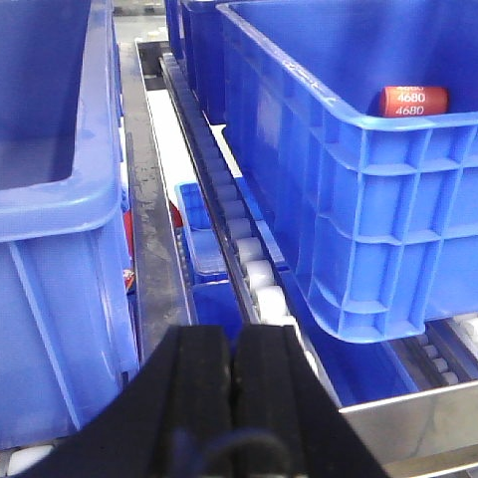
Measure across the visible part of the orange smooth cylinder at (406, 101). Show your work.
Real span ≈ 8.9 cm
Opposite edges: (379, 101), (447, 101)
Apparent span = 447 − 379 = 68 px
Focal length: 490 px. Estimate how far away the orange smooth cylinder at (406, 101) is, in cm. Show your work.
Depth = focal length × real span ÷ apparent span = 490 × 8.9 ÷ 68 = 64.1 cm
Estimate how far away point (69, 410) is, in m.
0.264
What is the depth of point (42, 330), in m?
0.227
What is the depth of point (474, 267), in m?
0.331
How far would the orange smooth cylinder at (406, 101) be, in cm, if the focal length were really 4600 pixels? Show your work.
Depth = focal length × real span ÷ apparent span = 4600 × 8.9 ÷ 68 = 602.1 cm
